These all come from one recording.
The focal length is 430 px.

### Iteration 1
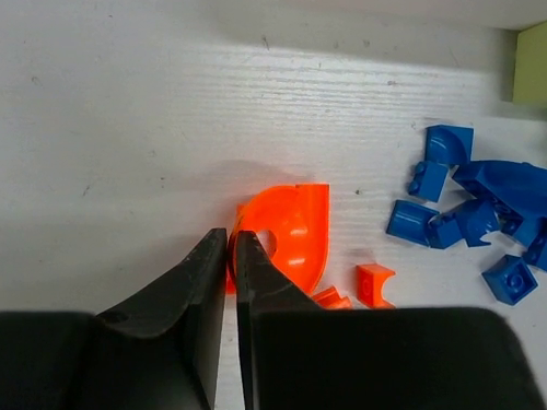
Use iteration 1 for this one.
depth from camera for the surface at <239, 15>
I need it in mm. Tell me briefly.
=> The depth is 167 mm.

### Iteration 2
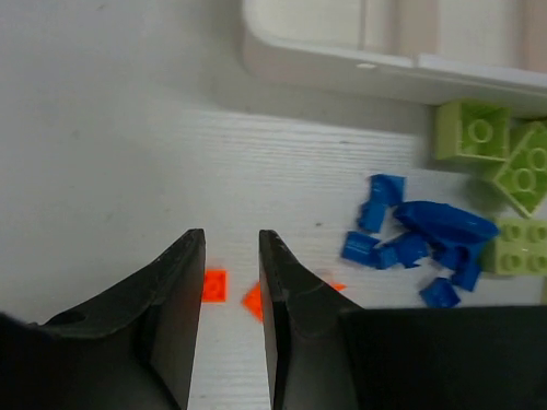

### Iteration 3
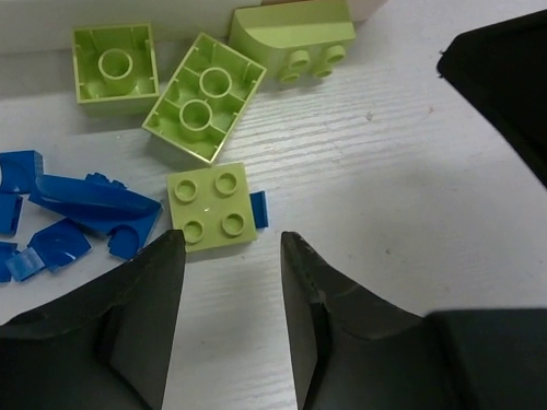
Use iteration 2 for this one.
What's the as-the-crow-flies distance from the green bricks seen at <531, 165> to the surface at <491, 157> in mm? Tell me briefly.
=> They're about 27 mm apart.

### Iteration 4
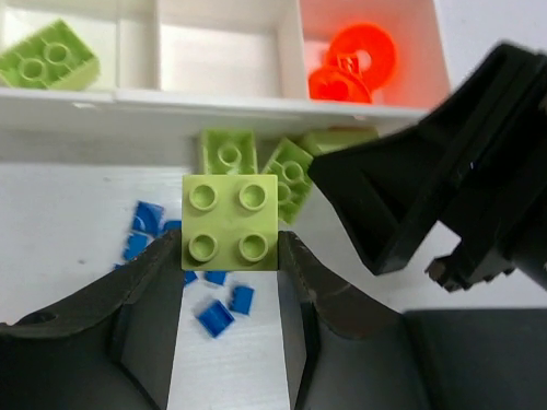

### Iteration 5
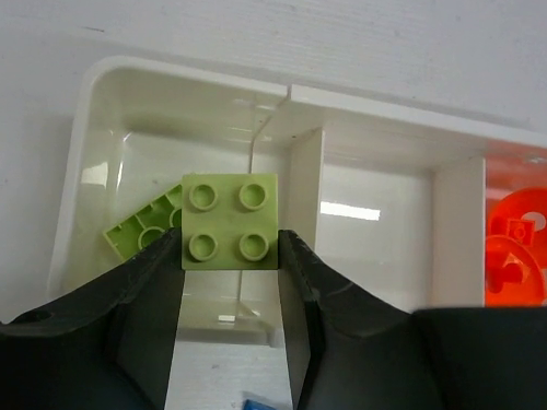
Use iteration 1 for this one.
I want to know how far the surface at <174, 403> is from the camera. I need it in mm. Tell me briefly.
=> 63 mm.
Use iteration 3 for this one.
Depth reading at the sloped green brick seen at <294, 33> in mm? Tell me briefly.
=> About 171 mm.
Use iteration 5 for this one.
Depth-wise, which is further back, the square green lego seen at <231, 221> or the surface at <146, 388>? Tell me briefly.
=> That would be the square green lego seen at <231, 221>.
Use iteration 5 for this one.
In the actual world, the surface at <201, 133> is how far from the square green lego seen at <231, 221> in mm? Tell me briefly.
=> About 82 mm apart.
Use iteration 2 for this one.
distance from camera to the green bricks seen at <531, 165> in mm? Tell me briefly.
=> Its depth is about 244 mm.
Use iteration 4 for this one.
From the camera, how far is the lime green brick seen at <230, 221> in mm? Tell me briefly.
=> Roughly 138 mm from the viewpoint.
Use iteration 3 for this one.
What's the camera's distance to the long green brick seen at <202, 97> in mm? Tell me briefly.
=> Close to 173 mm.
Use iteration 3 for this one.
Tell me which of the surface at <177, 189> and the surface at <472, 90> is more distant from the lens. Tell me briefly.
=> The surface at <177, 189>, I'd say.
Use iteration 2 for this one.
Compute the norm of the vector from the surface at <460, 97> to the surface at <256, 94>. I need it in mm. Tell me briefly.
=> approx 110 mm
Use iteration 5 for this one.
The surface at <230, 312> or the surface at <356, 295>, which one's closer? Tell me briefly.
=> It's the surface at <356, 295>.
